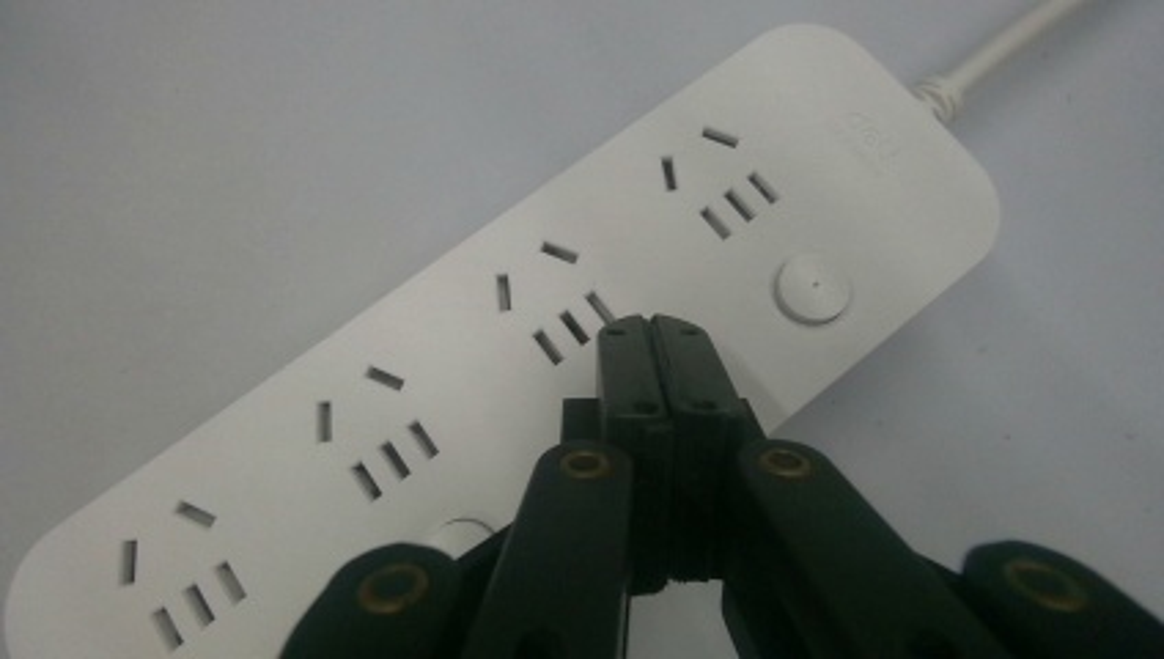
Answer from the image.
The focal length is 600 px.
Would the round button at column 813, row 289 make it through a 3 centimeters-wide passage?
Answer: Yes.
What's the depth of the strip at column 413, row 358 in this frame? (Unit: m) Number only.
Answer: 0.117
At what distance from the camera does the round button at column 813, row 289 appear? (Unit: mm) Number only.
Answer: 117
